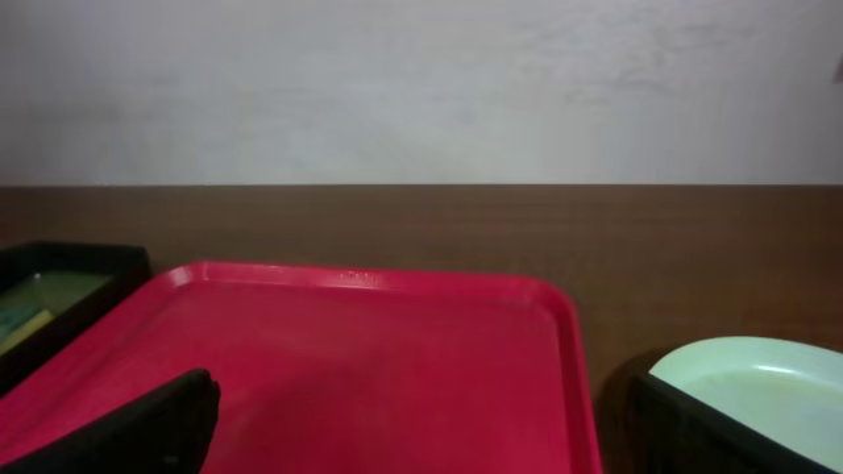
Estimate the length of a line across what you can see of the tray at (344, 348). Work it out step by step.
Actual size ≈ 41.1 cm
Edges: (40, 368), (585, 368)
Size in pixels = 585 - 40 = 545 px
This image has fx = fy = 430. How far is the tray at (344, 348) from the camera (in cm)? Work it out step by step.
Distance = focal length · actual size / size in pixels = 430 · 41.1 / 545 = 32.4 cm
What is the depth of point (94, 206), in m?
0.681
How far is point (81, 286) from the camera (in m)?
0.459
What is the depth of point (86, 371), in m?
0.348
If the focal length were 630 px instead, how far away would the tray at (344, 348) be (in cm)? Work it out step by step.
Distance = focal length · actual size / size in pixels = 630 · 41.1 / 545 = 47.5 cm
